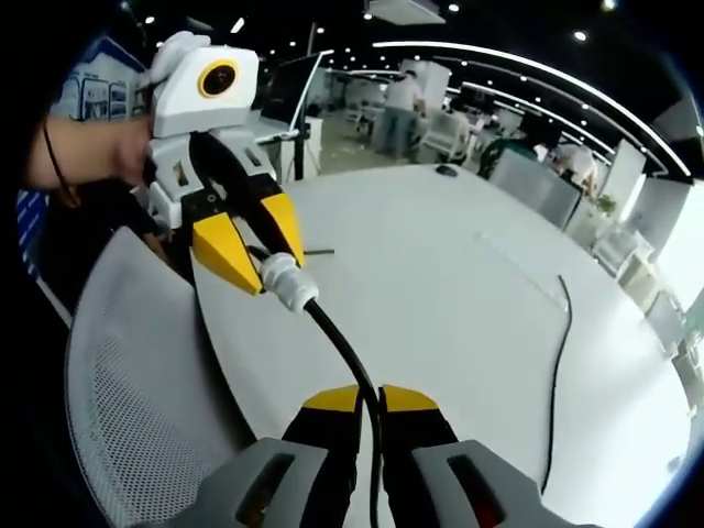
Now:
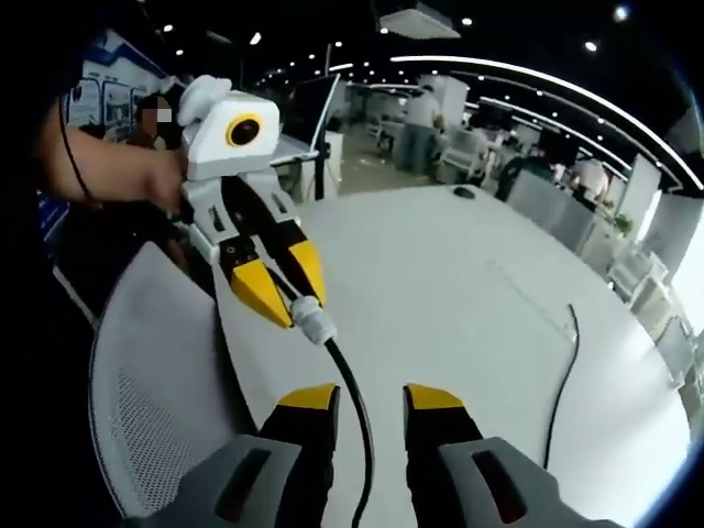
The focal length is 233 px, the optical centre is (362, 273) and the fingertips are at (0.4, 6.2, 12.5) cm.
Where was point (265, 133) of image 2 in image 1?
[242, 82]
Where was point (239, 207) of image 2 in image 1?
[208, 163]
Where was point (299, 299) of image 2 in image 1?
[271, 258]
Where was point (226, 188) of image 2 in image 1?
[194, 144]
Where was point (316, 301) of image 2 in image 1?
[291, 259]
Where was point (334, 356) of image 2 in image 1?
[320, 322]
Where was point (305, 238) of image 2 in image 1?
[280, 190]
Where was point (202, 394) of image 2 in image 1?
[187, 393]
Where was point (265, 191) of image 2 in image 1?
[238, 146]
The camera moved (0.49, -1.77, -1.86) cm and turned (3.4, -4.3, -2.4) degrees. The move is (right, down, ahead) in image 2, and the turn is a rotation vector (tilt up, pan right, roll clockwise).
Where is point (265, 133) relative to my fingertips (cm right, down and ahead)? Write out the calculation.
Match in image 1: (242, 82)
Lens distortion: too large to triangulate
Depth ≈ 14.0 cm
Right of the camera ≈ -7.2 cm
Down from the camera ≈ -10.5 cm
Offset = (right, down, depth) - fingertips = (-7.2, -10.5, 14.0) - (0.4, 6.2, 12.5) = (-7.6, -16.7, 1.5) cm
Would the fingertips close on that exact spot? no
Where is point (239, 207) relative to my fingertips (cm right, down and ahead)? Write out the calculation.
Match in image 1: (208, 163)
Lens distortion: too large to triangulate
Depth ≈ 17.1 cm
Right of the camera ≈ -10.4 cm
Down from the camera ≈ -5.6 cm
Offset = (right, down, depth) - fingertips = (-10.4, -5.6, 17.1) - (0.4, 6.2, 12.5) = (-10.8, -11.8, 4.6) cm
Would the fingertips close on that exact spot? no
